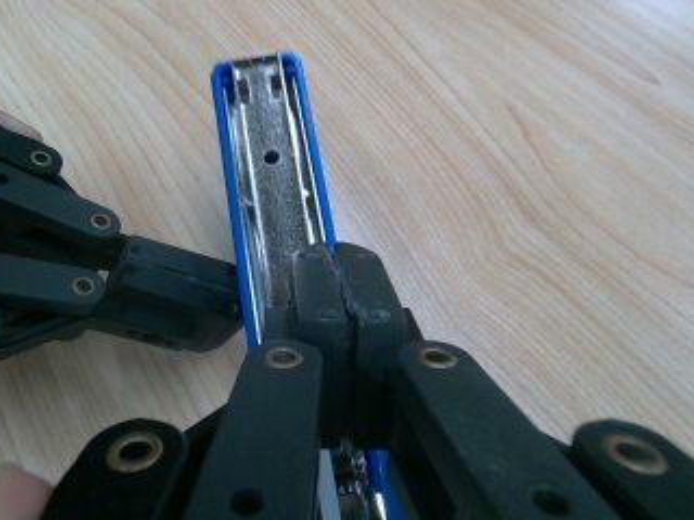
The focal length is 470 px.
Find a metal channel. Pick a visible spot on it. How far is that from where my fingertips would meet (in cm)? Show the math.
Where the fingertips would meet: at (331, 287), depth ~ 11.2 cm
Metal channel: at (280, 202), depth ~ 9.8 cm
Ahead = object depth - fingertip depth = 9.8 - 11.2 = -1.4 cm
Right of the fingertips ~ -1.2 cm
Down from the fingertips ~ -1.8 cm
Distance = sqrt(ahead**2 + right**2 + down**2) = sqrt((-1.4)**2 + (-1.2)**2 + (-1.8)**2) = 2.6 cm
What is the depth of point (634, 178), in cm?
17.1
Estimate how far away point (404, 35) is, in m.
0.214
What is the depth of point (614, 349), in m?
0.143
